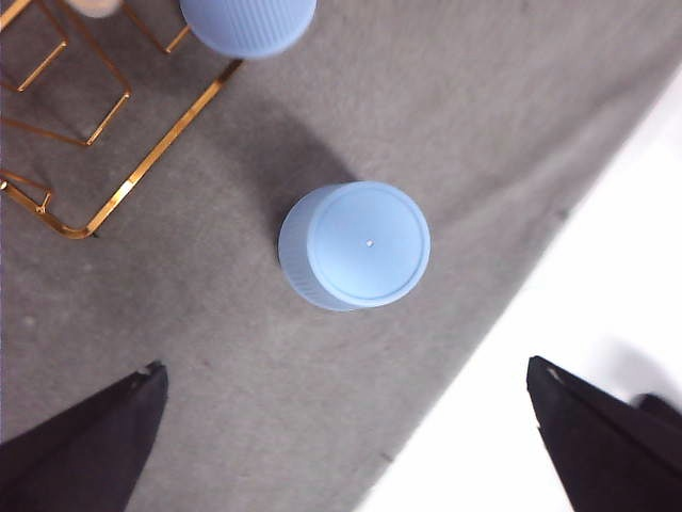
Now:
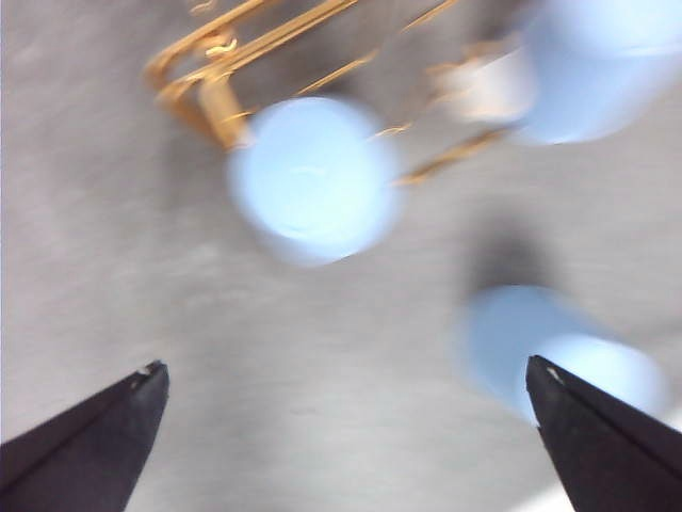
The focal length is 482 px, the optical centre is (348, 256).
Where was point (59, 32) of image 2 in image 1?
out of view
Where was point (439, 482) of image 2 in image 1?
[328, 420]
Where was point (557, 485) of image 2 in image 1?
[443, 375]
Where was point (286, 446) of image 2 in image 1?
hidden
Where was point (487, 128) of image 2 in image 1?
[228, 57]
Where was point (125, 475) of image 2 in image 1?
on the gripper
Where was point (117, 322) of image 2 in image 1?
out of view
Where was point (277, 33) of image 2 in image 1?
out of view
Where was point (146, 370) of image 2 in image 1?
on the gripper
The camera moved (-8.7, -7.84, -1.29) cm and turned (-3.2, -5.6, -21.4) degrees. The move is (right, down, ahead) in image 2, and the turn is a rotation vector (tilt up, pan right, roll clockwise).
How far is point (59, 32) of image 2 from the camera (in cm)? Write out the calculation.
Same point in image 1: out of view, so can't triangulate
Depth by eye: about 33.2 cm
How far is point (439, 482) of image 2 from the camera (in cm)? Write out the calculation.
Same point in image 1: (328, 420)
Lens distortion: small
With the camera's turn undone = (328, 420) rotated by (3.2, 5.6, 21.4) degrees = (322, 381)
Parallax in x = 322 - 439 = -117 px
Pixels from centre = 322 - 348 = -26 px
Depth = (focal length * move right - pixels from centre * move ahead) / parallax = (482 * (-8.7) - (-26) * (-1.29)) / (-117) = (-4193.4 - 33.54) / (-117) = -4226.94 / (-117) = 36.1 cm
